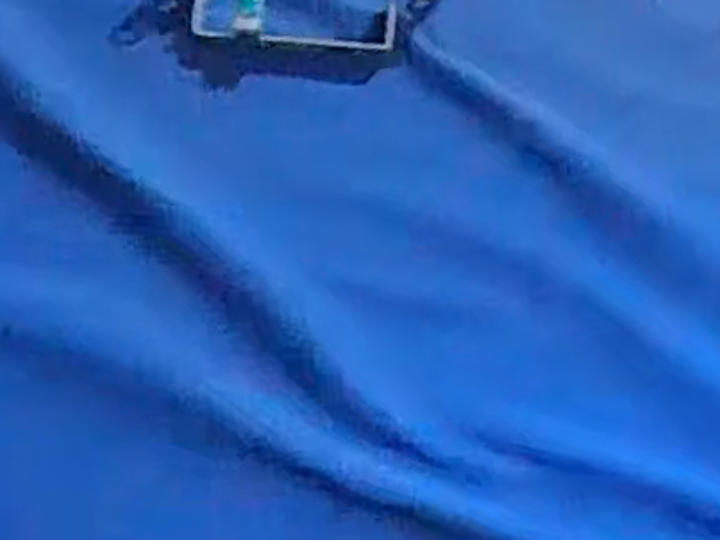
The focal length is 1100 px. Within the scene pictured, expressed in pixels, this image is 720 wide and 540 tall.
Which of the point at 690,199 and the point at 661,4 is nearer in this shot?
the point at 690,199

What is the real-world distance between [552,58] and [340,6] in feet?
0.26

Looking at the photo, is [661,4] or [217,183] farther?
[661,4]

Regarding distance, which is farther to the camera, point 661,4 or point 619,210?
point 661,4

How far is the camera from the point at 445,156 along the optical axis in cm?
38.1

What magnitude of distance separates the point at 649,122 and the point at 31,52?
8.67 inches

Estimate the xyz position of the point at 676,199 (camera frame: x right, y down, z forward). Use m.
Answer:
(0.105, -0.024, 0.368)

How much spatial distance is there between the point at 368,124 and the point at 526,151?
0.06m

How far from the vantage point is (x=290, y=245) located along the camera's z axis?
36.0 centimetres

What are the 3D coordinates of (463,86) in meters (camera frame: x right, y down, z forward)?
(0.037, -0.066, 0.394)

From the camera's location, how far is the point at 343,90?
392mm

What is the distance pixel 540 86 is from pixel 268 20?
0.330 ft

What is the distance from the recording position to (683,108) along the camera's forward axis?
389 mm

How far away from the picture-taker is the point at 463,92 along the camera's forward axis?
15.49 inches

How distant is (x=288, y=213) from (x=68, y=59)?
102 millimetres

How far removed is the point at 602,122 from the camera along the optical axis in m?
0.39

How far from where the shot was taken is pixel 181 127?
1.236 ft

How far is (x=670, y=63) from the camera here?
0.40m

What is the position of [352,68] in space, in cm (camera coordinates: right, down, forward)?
(-0.3, -7.2, 39.5)

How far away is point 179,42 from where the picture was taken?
15.77 inches

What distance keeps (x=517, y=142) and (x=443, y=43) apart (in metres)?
0.05
